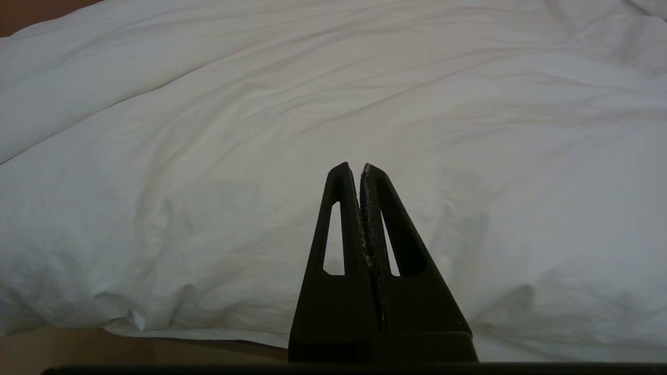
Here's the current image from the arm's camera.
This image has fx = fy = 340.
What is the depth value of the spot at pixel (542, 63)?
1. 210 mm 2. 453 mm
2
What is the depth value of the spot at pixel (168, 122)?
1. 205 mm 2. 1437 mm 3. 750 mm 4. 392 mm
4
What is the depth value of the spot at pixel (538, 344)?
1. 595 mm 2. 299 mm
2
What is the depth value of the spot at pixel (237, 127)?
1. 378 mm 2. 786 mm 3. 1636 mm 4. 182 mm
1
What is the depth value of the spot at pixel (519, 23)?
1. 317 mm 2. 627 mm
2
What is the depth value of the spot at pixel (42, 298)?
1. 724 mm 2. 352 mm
2
